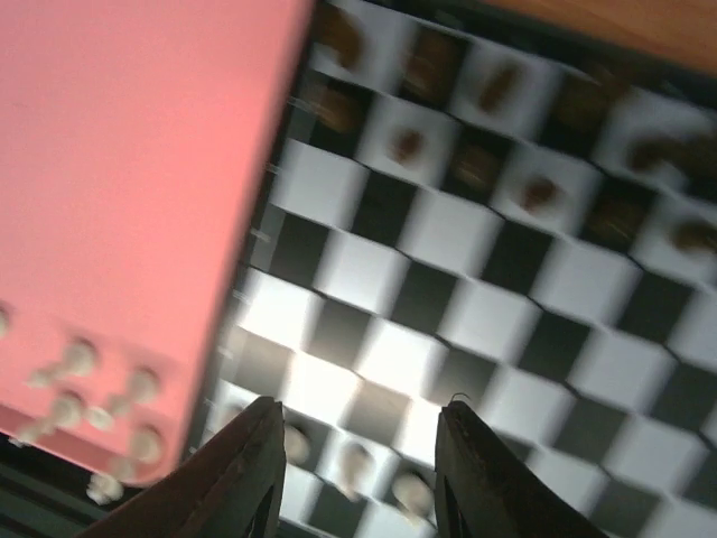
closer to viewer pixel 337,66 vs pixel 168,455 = Pixel 337,66.
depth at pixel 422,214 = 0.198m.
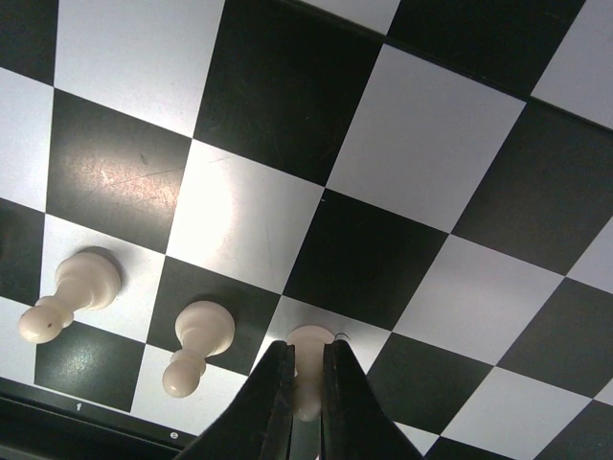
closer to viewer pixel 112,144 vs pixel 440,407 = Pixel 112,144.
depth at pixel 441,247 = 0.090m.
